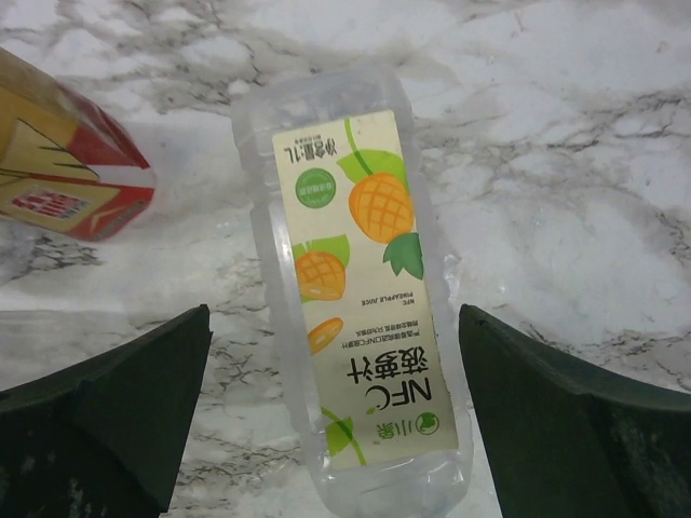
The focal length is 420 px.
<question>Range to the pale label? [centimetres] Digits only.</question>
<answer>16.3</answer>
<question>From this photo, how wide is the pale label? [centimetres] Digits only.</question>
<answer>4.7</answer>
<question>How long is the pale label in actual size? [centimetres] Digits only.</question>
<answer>13.6</answer>
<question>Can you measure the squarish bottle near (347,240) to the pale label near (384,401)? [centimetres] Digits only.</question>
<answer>6.4</answer>
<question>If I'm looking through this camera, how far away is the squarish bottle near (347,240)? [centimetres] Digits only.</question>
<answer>16.3</answer>
